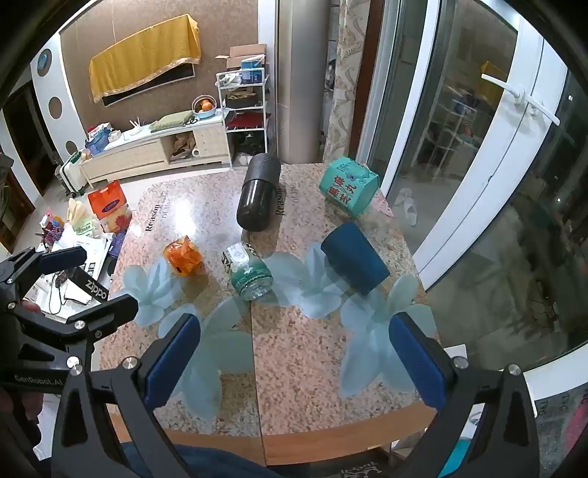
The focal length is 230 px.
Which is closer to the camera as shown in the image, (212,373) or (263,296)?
(212,373)

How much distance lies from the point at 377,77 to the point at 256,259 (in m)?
1.453

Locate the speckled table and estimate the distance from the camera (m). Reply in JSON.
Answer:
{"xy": [305, 386], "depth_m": 0.295}

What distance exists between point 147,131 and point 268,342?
2065 millimetres

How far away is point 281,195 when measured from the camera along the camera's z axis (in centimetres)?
51.5

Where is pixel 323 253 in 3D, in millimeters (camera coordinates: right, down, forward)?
(53, 8, 428)

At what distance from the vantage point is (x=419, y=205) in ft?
5.289

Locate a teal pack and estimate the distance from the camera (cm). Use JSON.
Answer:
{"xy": [349, 185], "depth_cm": 41.7}

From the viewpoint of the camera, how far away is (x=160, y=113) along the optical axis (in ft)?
5.062

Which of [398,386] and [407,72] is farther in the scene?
[407,72]

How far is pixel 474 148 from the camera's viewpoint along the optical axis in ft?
5.136

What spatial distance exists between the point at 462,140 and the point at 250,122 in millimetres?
1905

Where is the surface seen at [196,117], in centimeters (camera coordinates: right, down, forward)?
(-79.9, -106.9, 146.3)

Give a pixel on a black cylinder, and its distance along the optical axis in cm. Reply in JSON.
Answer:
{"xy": [257, 195], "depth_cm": 42.0}

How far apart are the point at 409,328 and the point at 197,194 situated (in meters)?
0.551

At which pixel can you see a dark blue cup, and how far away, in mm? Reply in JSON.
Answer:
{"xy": [354, 257], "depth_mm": 355}

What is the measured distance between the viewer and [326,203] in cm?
50.4

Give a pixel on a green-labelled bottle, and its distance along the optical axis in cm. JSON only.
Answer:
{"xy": [250, 272], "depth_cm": 33.1}

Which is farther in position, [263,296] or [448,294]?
[448,294]

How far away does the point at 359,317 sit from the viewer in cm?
35.9

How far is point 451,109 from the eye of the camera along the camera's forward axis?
1264mm

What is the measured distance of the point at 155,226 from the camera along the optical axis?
46.0 centimetres
